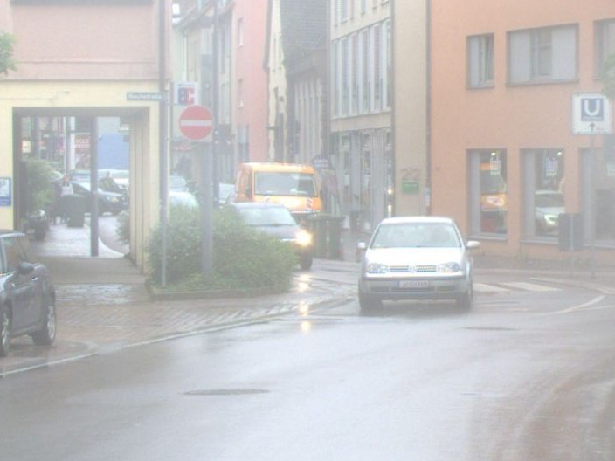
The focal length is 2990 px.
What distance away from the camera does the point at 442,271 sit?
46.0 m

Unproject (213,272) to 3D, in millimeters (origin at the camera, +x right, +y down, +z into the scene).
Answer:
(-1564, 705, 50044)

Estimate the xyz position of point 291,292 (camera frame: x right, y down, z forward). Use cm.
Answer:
(-28, 102, 4997)

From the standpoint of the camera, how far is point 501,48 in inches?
3002

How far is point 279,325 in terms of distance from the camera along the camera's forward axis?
50294 mm

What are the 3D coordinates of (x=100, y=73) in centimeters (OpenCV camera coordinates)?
(-357, -268, 5180)

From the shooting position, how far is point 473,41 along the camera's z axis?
7815 cm

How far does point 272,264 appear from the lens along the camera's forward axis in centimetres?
4985

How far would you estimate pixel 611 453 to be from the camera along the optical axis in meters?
57.5

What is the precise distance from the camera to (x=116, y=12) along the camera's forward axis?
2040 inches

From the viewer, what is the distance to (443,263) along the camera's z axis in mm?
46227

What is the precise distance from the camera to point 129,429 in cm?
2227
